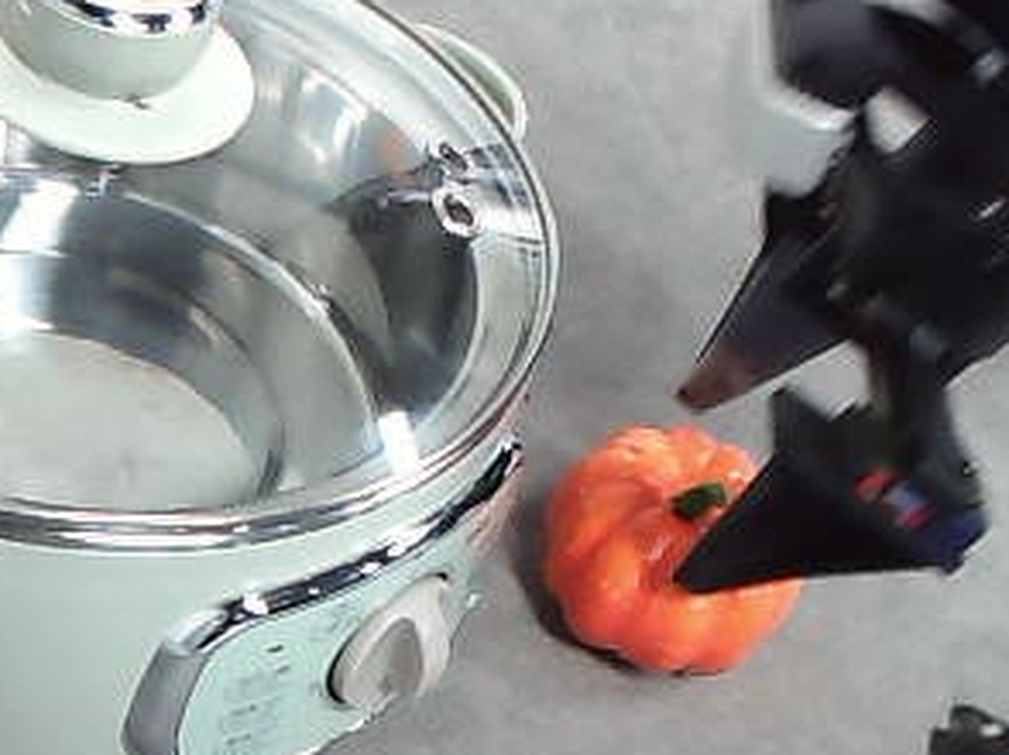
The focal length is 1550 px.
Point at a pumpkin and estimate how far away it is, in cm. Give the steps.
Location: (657, 554)
Endpoints: (617, 433), (701, 673)
Apparent size = sqrt((701 - 617)^2 + (673 - 433)^2) = 254 px
Real size: about 8.1 cm
Distance = focal length * real size / apparent size = 1550 * 8.1 / 254 = 49.4 cm
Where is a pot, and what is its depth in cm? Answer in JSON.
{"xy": [12, 554], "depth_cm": 32.0}
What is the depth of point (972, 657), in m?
0.550
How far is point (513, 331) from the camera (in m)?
0.395
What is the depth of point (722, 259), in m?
0.667
